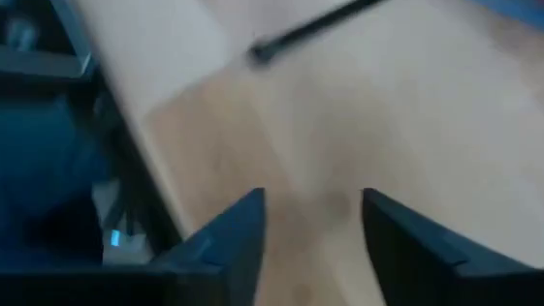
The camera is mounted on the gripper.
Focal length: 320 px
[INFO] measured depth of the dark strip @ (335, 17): 10.9 cm.
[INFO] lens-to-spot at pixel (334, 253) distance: 11.8 cm.
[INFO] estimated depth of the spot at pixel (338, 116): 11.2 cm.
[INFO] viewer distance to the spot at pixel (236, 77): 12.1 cm.
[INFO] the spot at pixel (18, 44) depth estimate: 10.7 cm.
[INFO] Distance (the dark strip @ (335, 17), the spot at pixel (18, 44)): 10.7 cm.
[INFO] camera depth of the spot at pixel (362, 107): 11.0 cm.
